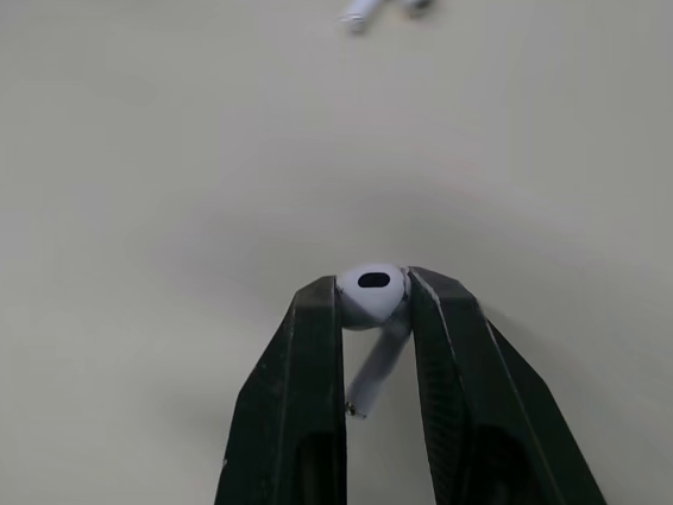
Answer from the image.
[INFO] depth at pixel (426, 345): 8.0 cm.
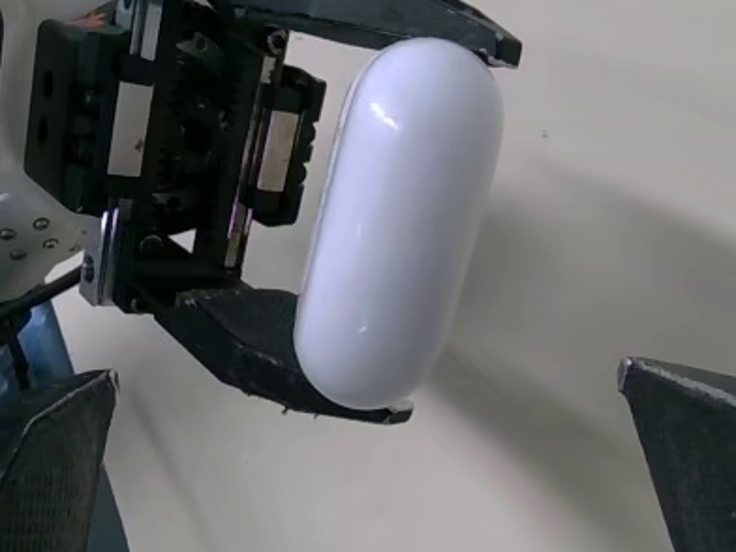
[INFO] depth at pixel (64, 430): 7.9 cm.
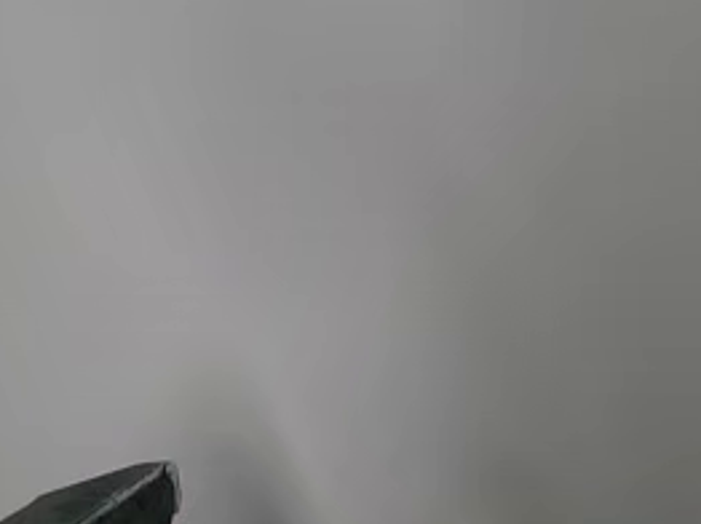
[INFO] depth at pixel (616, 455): 11.6 cm.
